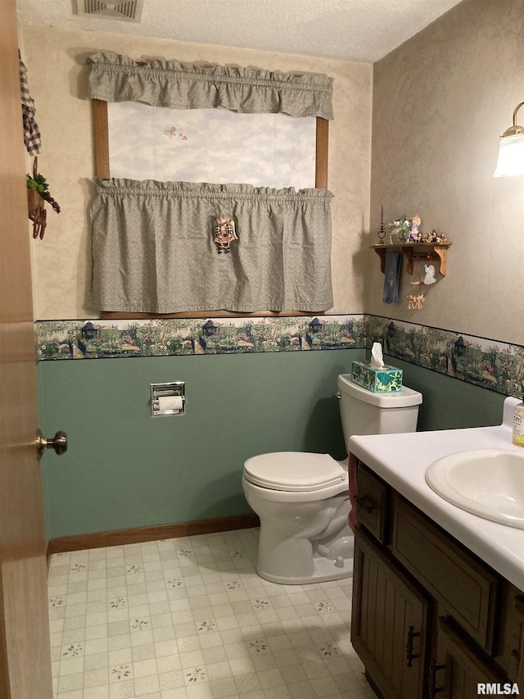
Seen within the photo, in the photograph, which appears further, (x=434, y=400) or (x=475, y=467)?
(x=434, y=400)

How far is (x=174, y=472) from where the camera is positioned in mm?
2873

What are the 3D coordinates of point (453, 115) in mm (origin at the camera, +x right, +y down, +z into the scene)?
(756, -919, 2250)

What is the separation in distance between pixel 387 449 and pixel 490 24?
155 centimetres

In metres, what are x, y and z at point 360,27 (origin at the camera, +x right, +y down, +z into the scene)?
(0.42, -1.38, 2.45)

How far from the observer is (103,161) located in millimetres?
2580

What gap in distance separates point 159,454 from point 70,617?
823mm

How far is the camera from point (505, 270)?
201cm

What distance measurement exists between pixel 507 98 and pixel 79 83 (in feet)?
5.83

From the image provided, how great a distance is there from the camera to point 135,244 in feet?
8.67

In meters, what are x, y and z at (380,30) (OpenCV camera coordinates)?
(0.51, -1.38, 2.47)

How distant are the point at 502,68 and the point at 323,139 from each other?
1015 mm

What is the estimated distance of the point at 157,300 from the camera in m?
2.68

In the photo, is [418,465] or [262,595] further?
[262,595]

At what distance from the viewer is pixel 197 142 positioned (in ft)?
8.79

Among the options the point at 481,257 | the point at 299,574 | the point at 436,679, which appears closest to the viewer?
the point at 436,679

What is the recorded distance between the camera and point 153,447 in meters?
2.82

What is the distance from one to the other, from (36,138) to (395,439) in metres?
1.59

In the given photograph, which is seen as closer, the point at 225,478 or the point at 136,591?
the point at 136,591

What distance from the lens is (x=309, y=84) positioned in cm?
277

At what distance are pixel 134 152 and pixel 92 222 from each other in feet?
1.22

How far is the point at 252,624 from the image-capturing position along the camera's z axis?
2.23 metres

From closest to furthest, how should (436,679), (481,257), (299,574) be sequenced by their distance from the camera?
(436,679)
(481,257)
(299,574)
